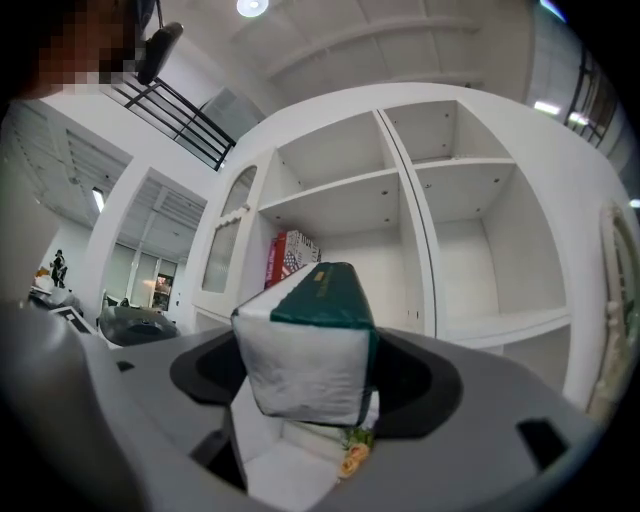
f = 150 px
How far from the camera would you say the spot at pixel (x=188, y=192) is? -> That's 53.7in.
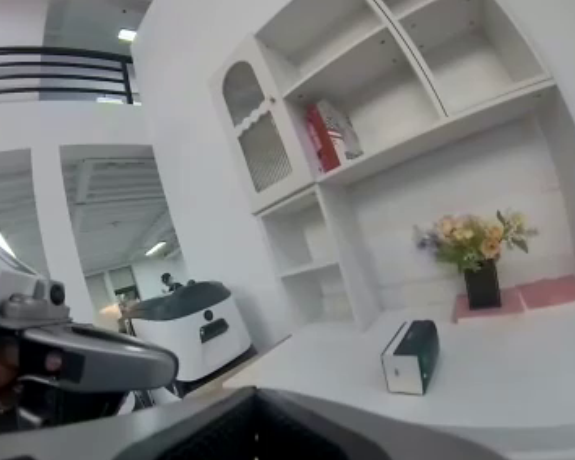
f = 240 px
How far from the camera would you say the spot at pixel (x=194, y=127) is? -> That's 59.7in.
